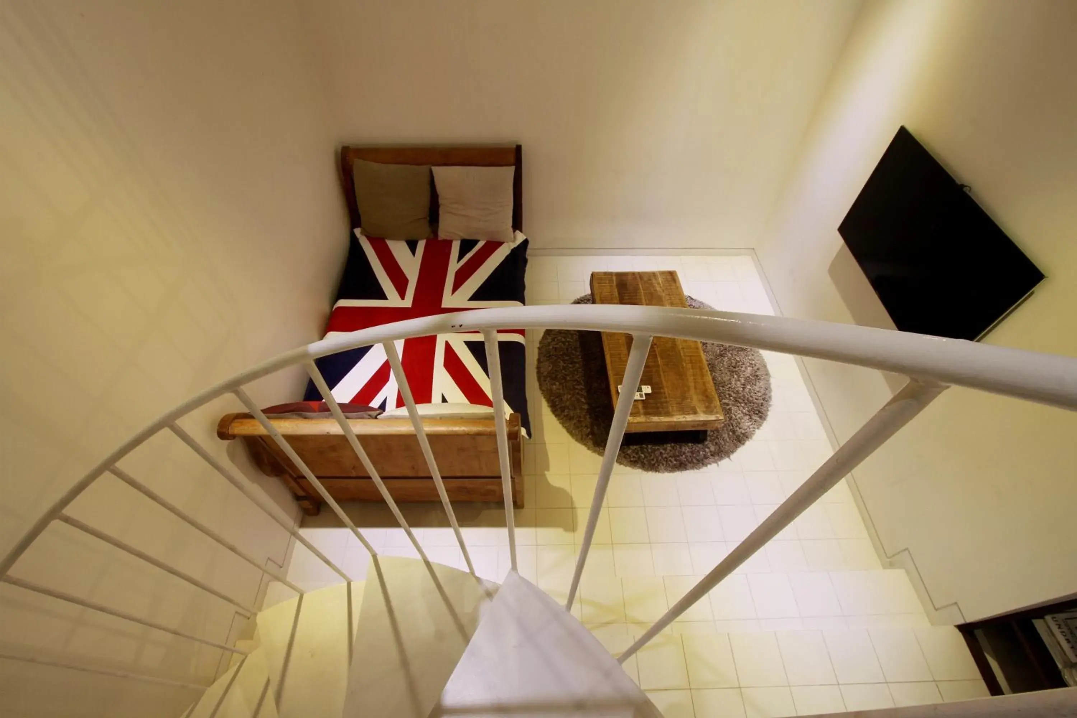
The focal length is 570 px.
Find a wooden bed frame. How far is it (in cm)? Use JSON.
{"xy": [394, 435], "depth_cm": 239.8}
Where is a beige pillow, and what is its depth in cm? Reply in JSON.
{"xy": [475, 203], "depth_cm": 349.7}
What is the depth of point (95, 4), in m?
1.876
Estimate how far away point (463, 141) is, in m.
3.517
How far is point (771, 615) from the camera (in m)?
2.608
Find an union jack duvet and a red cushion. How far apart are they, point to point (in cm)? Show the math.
Union jack duvet: at (425, 295), depth: about 331.2 cm
Red cushion: at (318, 410), depth: about 239.0 cm
Difference across the image: about 64.9 cm
Depth difference = 331.2 - 239.0 = 92.2 cm
Distance = sqrt(difference across the image^2 + depth difference^2) = sqrt(64.9^2 + 92.2^2) = 112.8 cm
